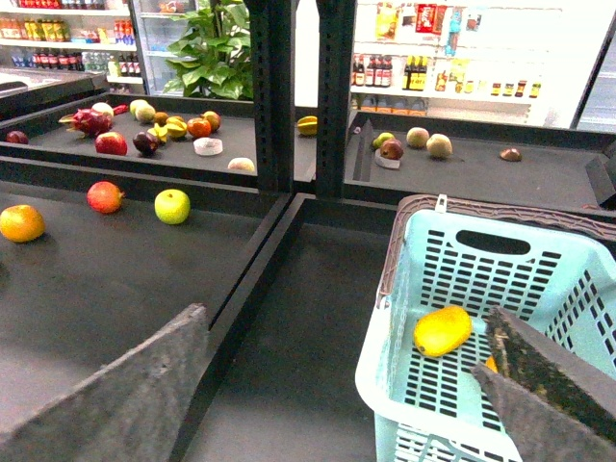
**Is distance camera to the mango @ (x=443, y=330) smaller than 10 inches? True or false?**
false

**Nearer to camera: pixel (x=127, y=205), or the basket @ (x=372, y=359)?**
basket @ (x=372, y=359)

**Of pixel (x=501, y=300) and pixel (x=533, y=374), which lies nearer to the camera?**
pixel (x=533, y=374)

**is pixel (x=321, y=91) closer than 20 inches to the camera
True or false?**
false

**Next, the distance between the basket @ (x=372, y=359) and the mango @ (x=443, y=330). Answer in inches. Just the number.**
10.2

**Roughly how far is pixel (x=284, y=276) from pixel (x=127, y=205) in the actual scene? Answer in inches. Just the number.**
20.3

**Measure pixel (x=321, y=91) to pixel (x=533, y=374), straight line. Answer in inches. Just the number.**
31.6

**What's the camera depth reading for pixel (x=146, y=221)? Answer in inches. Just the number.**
36.7

